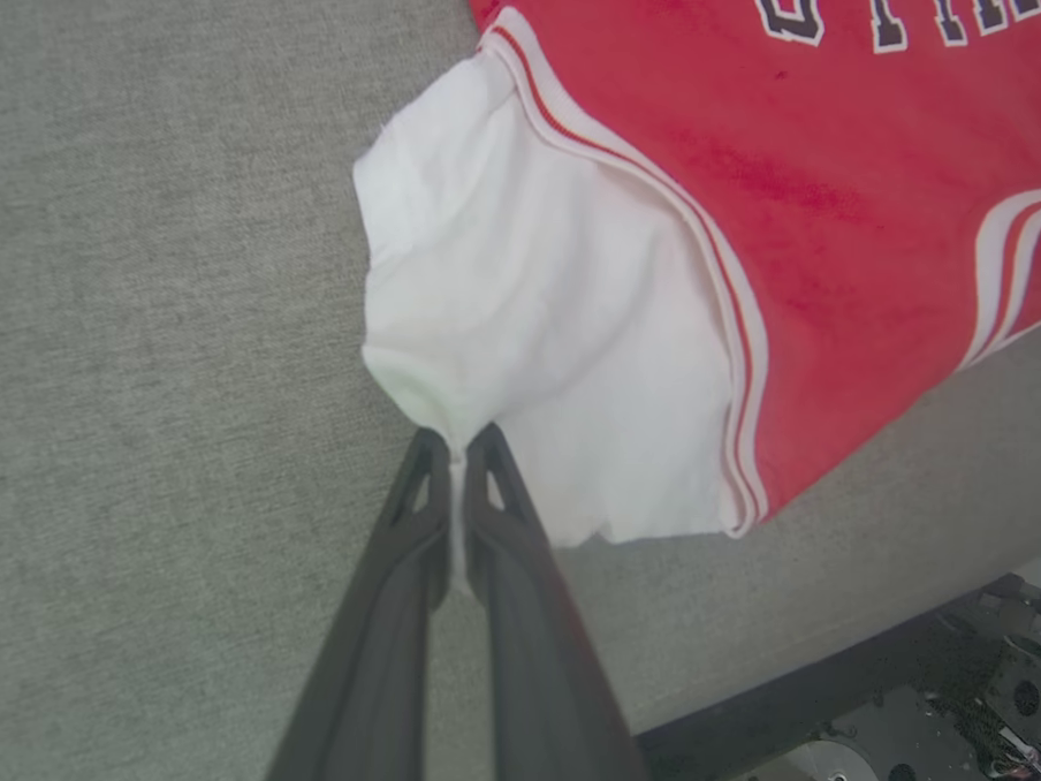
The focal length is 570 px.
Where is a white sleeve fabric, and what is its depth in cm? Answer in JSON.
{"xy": [541, 306], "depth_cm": 13.4}
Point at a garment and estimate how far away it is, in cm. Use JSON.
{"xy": [929, 168], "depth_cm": 18.2}
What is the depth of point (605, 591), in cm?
16.2
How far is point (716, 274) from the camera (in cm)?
15.3
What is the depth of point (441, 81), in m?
0.153
